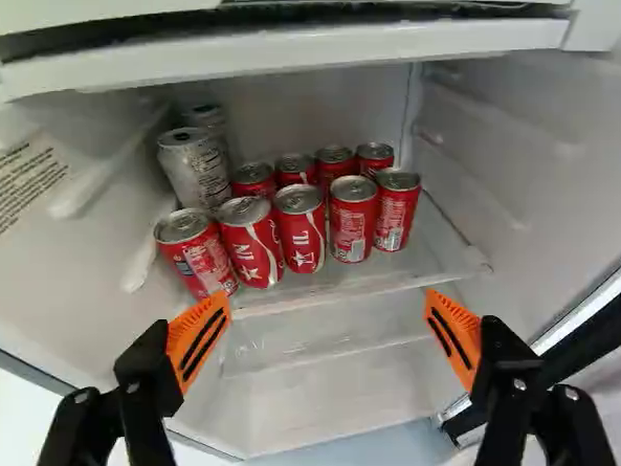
the white ledge located at (296,58) distance to camera: 0.148 m
depth of the spot at pixel (525,154): 0.239 m
depth of the spot at pixel (415,184): 0.284 m
the spot at pixel (311,98) vs the spot at pixel (147,170) closest: the spot at pixel (147,170)
the spot at pixel (147,170) to the white ledge located at (296,58) dist: 0.221 m
